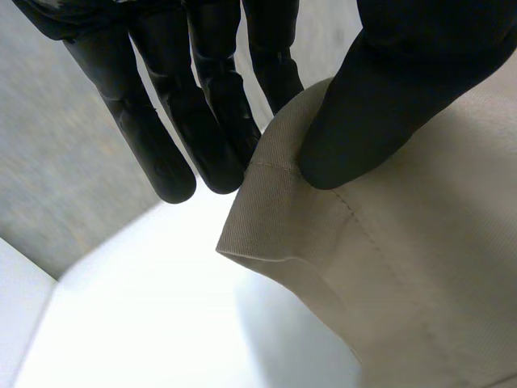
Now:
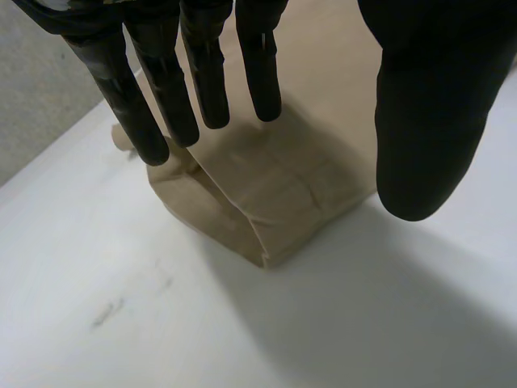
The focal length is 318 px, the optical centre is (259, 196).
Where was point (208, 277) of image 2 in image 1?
out of view
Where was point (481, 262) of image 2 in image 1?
out of view
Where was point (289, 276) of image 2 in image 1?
out of view
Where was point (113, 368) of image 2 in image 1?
out of view
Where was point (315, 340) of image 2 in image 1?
out of view
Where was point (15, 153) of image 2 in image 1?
[109, 222]
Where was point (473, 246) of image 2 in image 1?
out of view
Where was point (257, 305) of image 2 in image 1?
out of view
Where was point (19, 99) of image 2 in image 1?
[122, 175]
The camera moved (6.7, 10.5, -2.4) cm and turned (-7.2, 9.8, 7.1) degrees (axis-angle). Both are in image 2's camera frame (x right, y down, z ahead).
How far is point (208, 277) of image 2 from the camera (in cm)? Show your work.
Same point in image 1: out of view, so can't triangulate
Depth by eye ≈ 18.1 cm
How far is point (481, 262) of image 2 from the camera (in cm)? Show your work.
Same point in image 1: out of view, so can't triangulate
Depth by eye ≈ 12.5 cm
